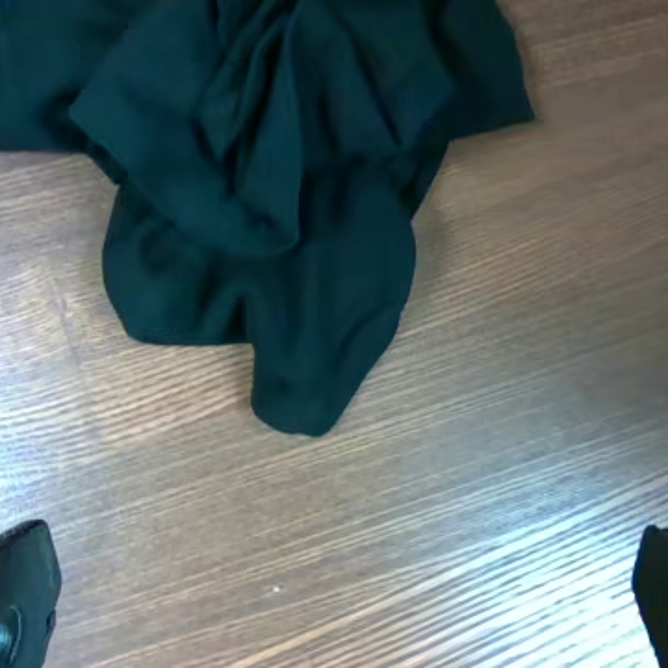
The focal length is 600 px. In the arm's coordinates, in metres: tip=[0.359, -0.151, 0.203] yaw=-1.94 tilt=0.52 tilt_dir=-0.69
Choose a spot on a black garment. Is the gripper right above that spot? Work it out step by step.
Black garment: pixel (264, 114)
Spot straight below the gripper: (287, 431)
Gap right in the picture: about -0.015 m
Gap up in the picture: about 0.137 m
Picture right, in the arm's axes = (cos(yaw), sin(yaw)) = (cos(-1.94), sin(-1.94)) = (-0.361, -0.933)
Picture up, in the arm's axes = (-sin(yaw), cos(yaw)) = (0.933, -0.361)
Move = gap right * picture right + gap up * picture up = -0.015 * (-0.361, -0.933) + 0.137 * (0.933, -0.361) = (0.133, -0.035) m
Target = tip + move = (0.359, -0.151) + (0.133, -0.035) = (0.492, -0.186) m
Length of the move = sqrt(0.133^2 + (-0.035)^2) = 0.138 m
Lined up (within 0.02 m)? 0.138 >= 0.02, so no
